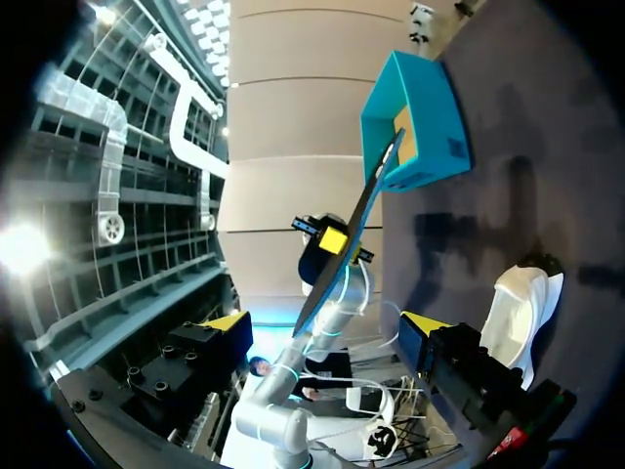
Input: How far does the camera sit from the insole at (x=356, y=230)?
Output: Looks like 19.7 centimeters.
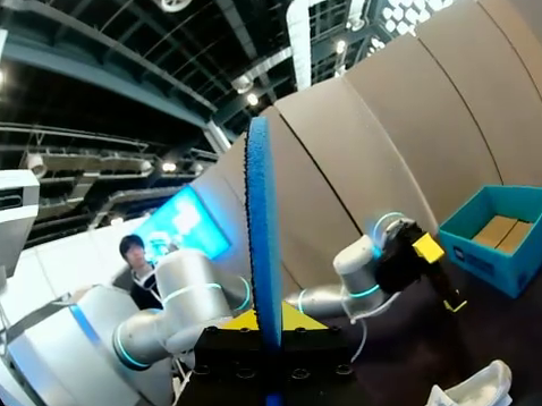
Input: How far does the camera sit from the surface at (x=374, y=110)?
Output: Looks like 176.4 centimeters.
